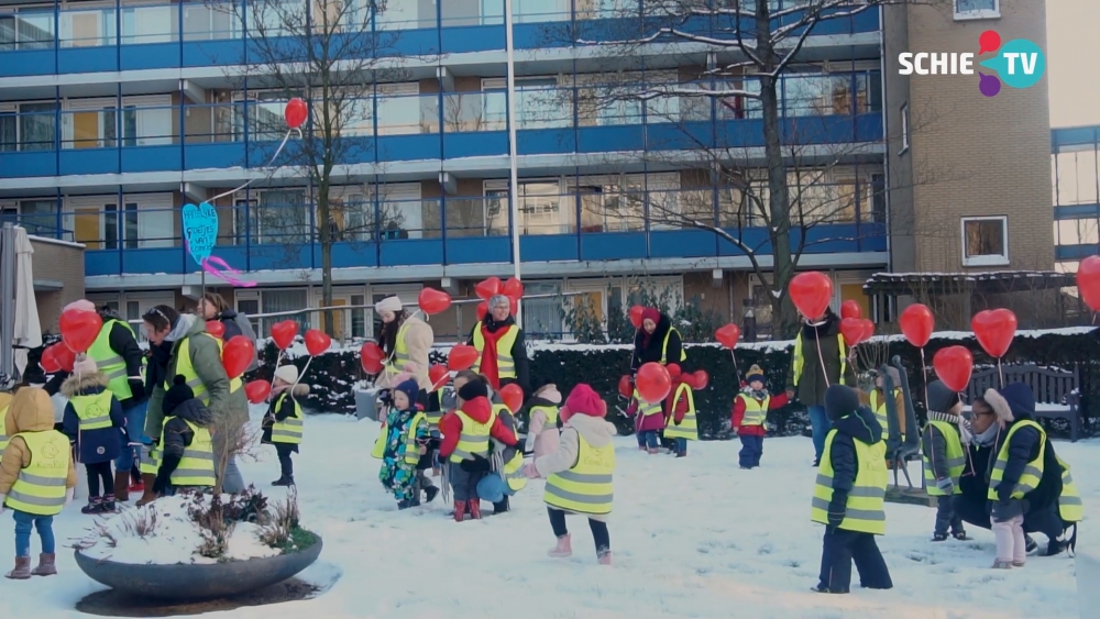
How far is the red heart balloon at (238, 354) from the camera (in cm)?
933.6
